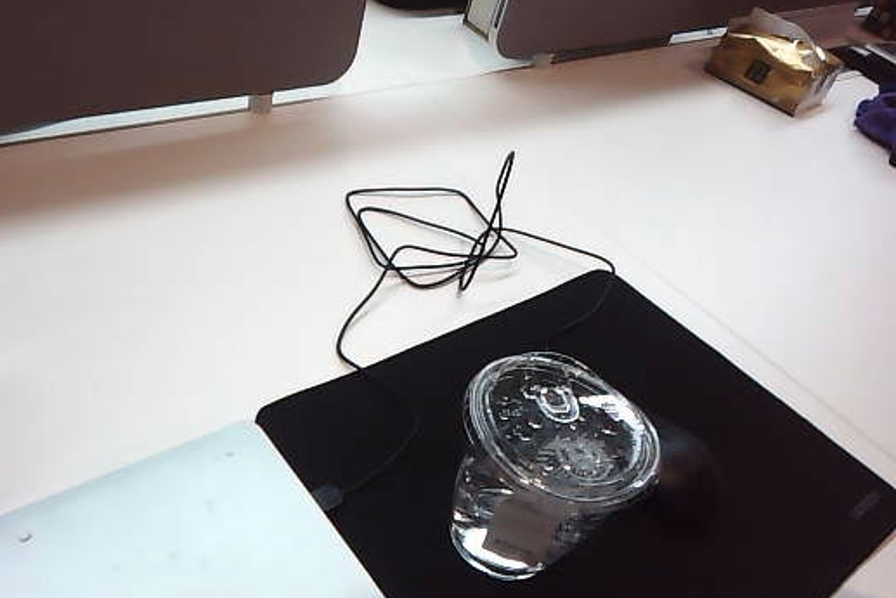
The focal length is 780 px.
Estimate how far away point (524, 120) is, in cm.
87.8
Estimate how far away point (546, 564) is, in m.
0.437
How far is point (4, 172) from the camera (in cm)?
63.7
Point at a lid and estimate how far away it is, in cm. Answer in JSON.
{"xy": [562, 434], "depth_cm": 38.5}
